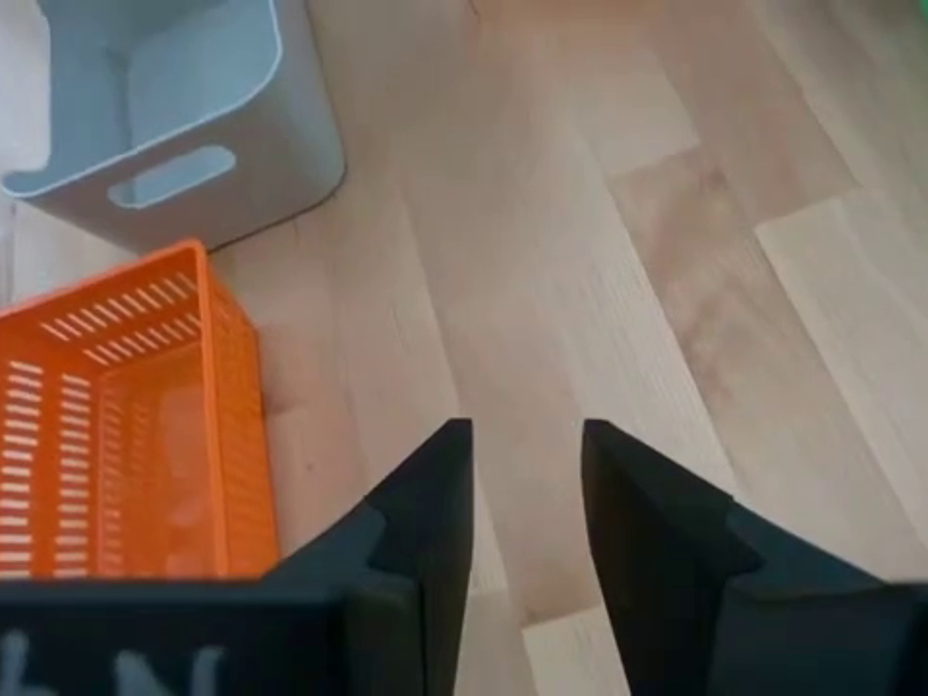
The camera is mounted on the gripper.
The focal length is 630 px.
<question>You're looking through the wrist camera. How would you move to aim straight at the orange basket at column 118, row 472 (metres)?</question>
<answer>0.180 m to the left / 0.100 m down</answer>
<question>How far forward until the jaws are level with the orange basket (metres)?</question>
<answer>approximately 0.157 m</answer>
